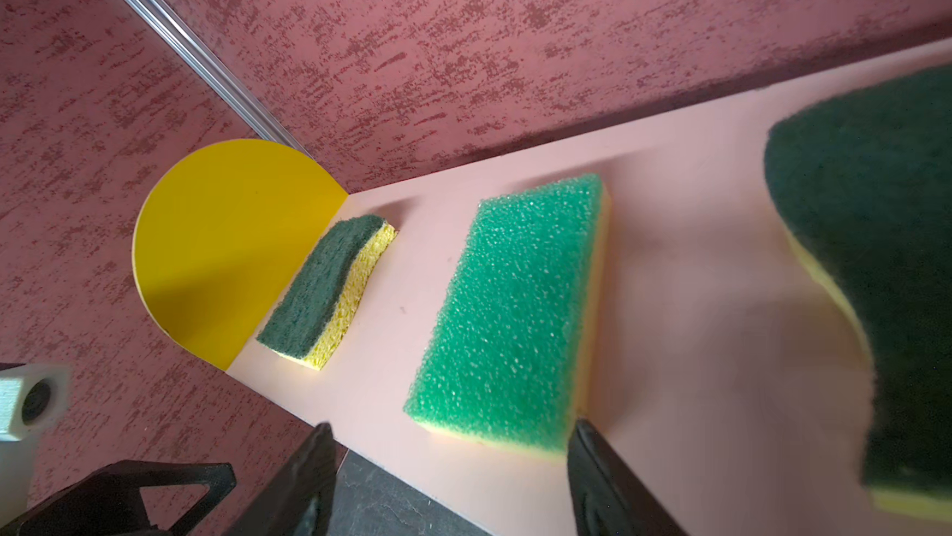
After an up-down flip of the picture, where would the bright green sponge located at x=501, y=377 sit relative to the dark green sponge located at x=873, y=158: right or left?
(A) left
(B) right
(A) left
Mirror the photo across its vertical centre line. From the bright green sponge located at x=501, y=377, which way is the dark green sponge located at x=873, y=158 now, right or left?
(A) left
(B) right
(A) left
